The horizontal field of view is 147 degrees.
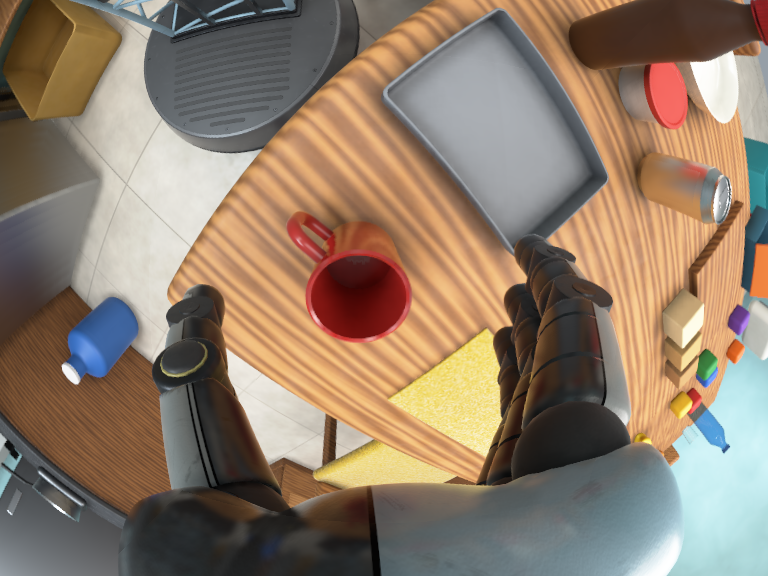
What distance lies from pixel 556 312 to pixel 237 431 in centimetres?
9.9

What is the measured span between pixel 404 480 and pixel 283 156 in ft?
3.82

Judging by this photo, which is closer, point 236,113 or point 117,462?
point 236,113

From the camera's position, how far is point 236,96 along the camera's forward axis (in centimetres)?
53.8

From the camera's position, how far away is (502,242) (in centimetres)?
27.4

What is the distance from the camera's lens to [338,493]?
3.5 centimetres

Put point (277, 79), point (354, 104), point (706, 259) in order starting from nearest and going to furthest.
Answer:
point (354, 104) < point (706, 259) < point (277, 79)

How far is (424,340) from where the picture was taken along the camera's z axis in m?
0.34

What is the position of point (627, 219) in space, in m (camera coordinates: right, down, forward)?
(0.310, -0.087, 0.285)

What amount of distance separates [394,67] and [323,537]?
11.09 inches

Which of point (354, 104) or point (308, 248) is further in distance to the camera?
point (354, 104)

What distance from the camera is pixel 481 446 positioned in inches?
18.11

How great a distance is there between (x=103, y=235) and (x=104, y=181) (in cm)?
25.0

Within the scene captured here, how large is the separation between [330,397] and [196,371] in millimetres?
312

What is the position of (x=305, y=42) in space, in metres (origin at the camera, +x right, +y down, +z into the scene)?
(-0.176, -0.552, 0.497)

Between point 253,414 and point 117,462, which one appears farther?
point 253,414

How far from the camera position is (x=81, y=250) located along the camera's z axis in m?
0.92

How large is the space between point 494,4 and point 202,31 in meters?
0.69

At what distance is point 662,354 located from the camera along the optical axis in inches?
16.94

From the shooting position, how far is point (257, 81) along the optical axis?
52.7 centimetres

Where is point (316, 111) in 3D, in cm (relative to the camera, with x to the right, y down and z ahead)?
(-5.8, -15.1, 22.1)

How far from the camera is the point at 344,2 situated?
47.4 cm

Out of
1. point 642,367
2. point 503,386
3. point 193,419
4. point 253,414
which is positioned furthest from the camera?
point 253,414
